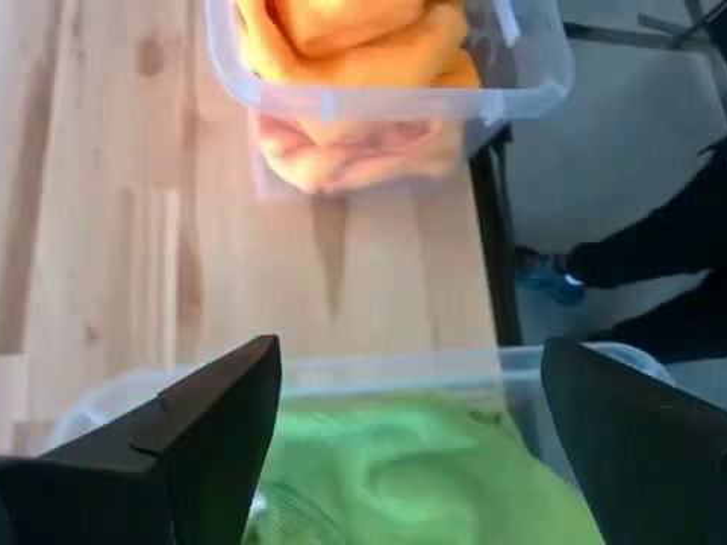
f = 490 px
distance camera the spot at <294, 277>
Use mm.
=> 353 mm
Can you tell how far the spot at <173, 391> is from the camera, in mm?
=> 77 mm
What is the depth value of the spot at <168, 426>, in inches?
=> 2.6 in
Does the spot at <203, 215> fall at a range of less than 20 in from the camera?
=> yes
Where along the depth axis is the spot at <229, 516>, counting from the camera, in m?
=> 0.079 m
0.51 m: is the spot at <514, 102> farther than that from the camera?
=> no
